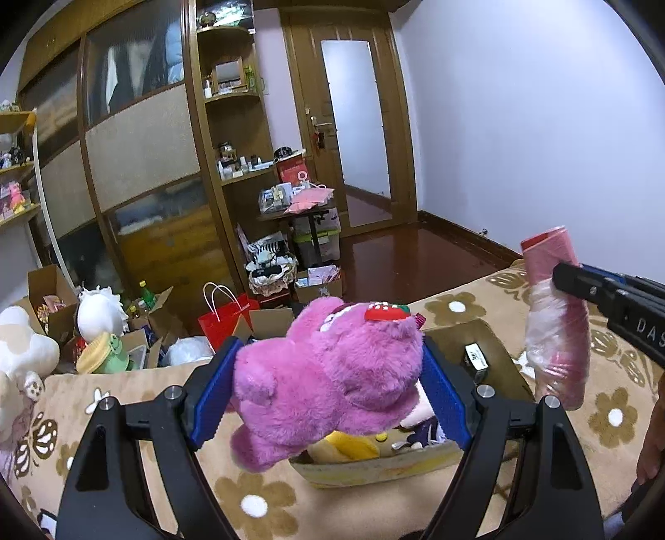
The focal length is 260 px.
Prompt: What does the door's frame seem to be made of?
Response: Brown wood

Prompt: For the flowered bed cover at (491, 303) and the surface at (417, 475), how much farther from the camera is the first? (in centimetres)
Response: 22.9cm

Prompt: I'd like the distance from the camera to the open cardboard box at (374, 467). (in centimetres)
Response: 18.3cm

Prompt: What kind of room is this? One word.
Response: Bedroom

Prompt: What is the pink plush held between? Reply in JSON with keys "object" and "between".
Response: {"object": "pink plush", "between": "two blue-padded gripper jaws"}

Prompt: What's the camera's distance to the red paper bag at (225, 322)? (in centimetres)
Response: 82.3cm

